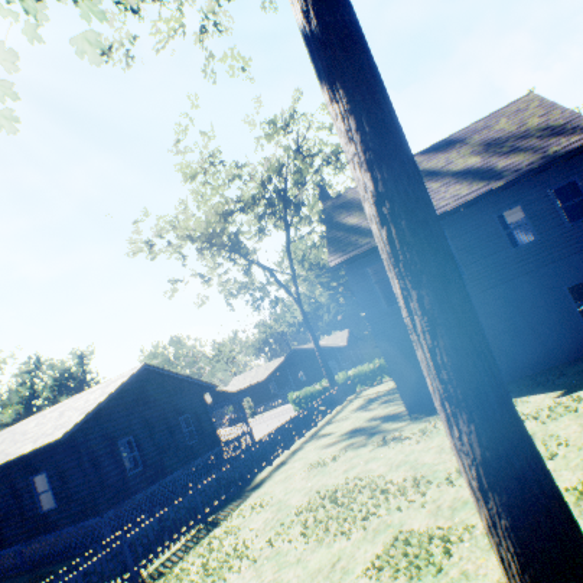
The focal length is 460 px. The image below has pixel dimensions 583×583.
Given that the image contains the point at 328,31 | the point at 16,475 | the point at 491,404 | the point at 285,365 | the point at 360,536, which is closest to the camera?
the point at 491,404

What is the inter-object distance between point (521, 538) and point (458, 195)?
1765 centimetres

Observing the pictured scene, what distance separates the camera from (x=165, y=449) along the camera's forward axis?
2261 cm

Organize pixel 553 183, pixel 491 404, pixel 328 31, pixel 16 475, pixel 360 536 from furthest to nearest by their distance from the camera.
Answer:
pixel 16 475
pixel 553 183
pixel 360 536
pixel 328 31
pixel 491 404

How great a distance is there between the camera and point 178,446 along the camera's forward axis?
23.6 m

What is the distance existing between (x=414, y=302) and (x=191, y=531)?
13453 millimetres

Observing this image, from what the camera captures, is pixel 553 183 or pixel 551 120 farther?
pixel 551 120

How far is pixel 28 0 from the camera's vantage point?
8024 mm

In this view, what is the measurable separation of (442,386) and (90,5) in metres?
9.62

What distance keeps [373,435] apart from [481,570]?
12130mm

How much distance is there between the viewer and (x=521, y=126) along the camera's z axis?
67.9 ft

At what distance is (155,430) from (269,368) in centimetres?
4997

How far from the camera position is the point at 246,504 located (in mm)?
14996

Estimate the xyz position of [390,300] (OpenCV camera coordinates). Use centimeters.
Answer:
(414, 44, 1977)

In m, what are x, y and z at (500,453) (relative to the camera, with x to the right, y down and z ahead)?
(1.39, 1.10, 3.13)

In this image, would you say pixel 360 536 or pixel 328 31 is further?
pixel 360 536

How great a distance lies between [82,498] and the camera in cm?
1794

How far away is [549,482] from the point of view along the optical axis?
10.3ft

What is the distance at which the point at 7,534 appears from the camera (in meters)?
19.1

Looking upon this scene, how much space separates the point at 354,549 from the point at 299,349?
55.1 m

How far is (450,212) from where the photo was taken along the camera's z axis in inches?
724

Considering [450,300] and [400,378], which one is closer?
[450,300]

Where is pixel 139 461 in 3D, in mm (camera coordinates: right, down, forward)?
(-7055, 7848, 20725)
